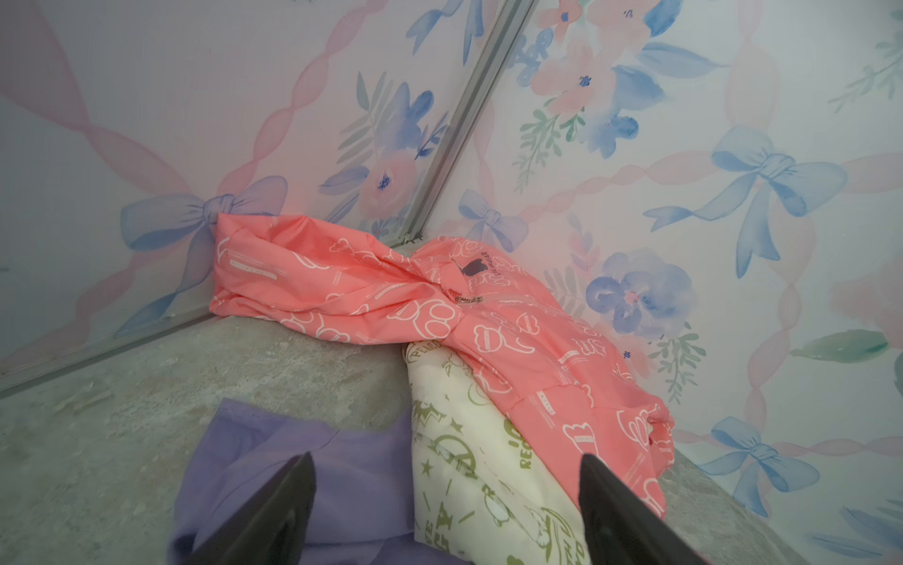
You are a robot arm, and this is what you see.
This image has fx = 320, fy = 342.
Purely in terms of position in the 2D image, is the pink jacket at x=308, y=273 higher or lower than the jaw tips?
higher
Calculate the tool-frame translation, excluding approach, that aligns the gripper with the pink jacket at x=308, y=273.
left by 133 mm and down by 41 mm
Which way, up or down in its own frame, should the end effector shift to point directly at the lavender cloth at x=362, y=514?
down
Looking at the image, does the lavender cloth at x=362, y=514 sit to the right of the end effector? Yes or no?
no
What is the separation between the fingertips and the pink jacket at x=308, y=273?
approx. 269 mm
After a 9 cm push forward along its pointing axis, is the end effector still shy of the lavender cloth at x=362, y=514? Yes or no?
no
